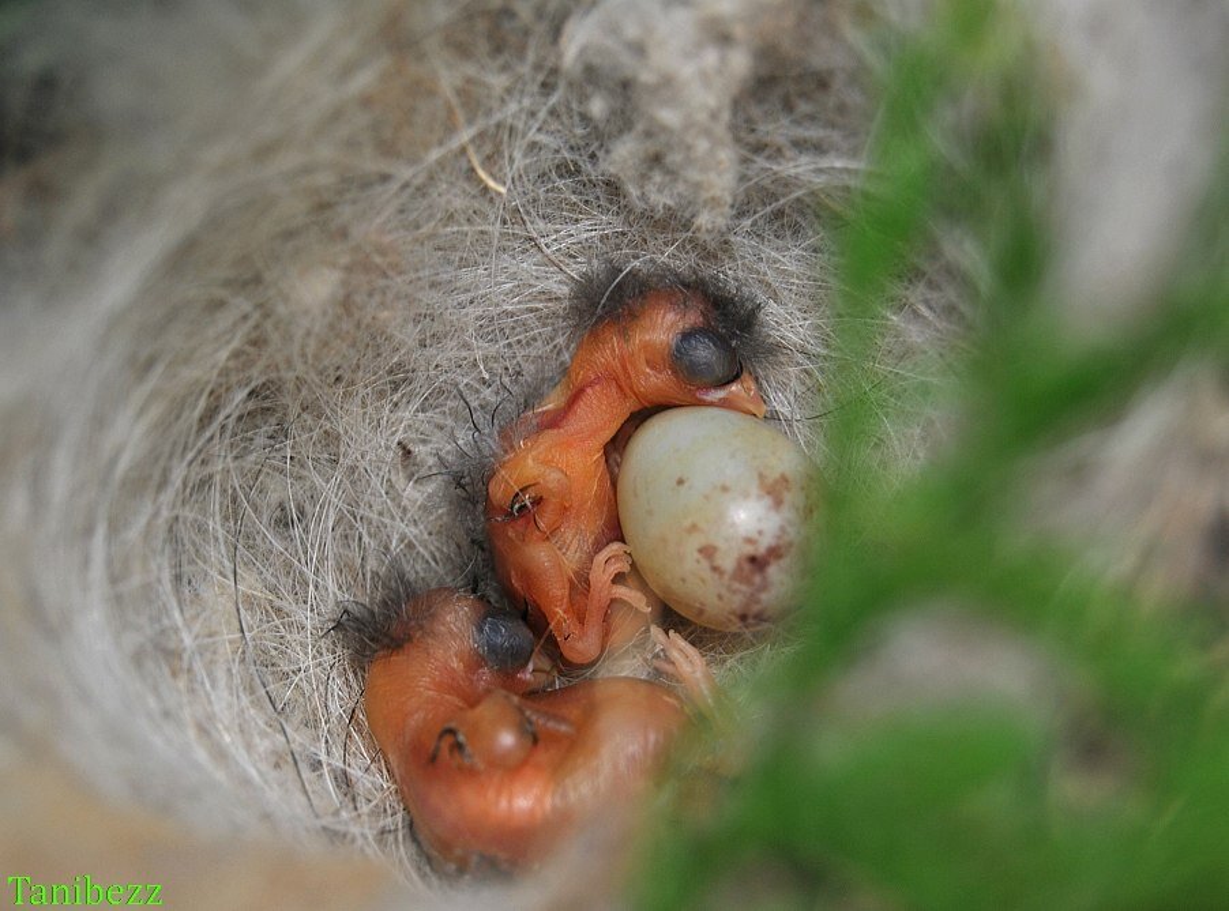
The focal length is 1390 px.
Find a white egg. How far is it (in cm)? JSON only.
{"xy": [718, 514], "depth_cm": 8.8}
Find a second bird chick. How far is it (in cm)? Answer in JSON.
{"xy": [575, 467], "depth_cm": 9.8}
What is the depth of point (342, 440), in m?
0.10
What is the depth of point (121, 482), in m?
0.09
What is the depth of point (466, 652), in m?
0.09
